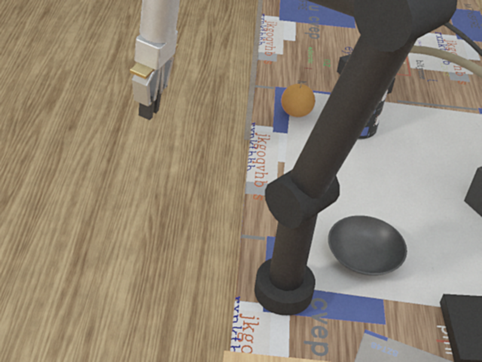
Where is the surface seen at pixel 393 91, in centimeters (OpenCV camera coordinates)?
(29.3, -17.2, 134.0)

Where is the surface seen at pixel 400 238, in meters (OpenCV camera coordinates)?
(0.233, 0.084, 1.020)

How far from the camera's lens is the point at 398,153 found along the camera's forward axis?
1.203 m

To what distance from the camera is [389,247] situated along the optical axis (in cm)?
102.6

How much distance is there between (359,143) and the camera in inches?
47.80

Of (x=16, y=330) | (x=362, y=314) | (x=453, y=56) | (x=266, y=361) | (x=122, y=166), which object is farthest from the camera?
(x=122, y=166)

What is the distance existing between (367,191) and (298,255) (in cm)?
29.7

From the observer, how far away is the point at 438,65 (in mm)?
1420

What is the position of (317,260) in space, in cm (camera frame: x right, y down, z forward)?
(11.1, 11.5, 100.8)

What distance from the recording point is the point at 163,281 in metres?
1.918

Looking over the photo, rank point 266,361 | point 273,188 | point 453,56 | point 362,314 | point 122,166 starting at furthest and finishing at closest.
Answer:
point 122,166 → point 453,56 → point 362,314 → point 273,188 → point 266,361

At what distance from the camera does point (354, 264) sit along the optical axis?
100.3 cm

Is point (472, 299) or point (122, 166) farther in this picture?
point (122, 166)

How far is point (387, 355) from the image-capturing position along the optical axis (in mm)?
804

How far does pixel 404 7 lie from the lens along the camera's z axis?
1.860 ft

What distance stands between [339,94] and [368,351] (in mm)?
312

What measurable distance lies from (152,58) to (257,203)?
11.58 inches

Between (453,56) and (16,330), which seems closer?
(453,56)

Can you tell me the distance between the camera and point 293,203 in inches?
31.29

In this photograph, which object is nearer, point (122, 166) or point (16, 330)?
point (16, 330)

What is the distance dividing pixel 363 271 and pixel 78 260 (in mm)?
1168

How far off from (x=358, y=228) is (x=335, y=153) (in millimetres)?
337

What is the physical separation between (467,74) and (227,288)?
0.875 meters
